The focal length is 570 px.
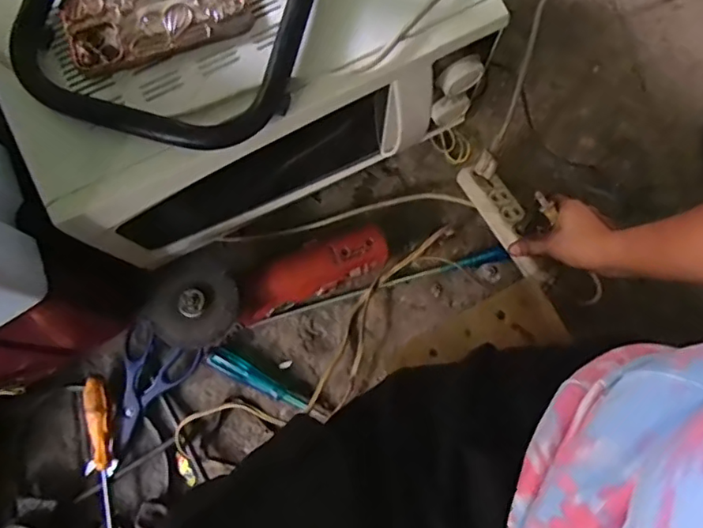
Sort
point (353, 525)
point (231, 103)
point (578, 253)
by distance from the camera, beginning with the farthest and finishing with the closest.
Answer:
point (578, 253) → point (231, 103) → point (353, 525)

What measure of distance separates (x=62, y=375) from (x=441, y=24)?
589 millimetres

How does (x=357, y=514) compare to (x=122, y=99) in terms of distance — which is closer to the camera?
(x=357, y=514)

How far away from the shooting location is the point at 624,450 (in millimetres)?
295

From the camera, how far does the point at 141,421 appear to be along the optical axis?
0.697 meters

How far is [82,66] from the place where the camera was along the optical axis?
0.493 metres

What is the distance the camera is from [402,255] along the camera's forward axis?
729 mm

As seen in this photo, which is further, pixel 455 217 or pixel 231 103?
pixel 455 217

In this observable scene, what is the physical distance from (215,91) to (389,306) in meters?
0.350

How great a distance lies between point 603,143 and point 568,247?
0.257 metres

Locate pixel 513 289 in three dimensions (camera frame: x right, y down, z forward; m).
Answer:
(0.164, 0.026, 0.571)

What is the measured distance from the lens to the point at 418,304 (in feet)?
2.385

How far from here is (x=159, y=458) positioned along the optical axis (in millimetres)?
692

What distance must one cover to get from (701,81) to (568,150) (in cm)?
21.6

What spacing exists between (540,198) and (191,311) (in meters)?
0.410

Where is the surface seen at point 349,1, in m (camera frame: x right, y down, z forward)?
(-0.002, -0.242, 0.520)

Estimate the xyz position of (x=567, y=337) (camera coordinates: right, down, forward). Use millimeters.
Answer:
(213, 72, 557)

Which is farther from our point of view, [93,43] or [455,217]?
[455,217]

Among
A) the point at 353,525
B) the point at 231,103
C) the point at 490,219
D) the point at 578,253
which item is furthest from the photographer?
the point at 490,219

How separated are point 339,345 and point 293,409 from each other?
0.319 feet

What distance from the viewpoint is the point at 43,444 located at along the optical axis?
2.347 feet

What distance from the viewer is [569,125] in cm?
76.6

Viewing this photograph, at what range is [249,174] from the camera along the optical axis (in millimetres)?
760
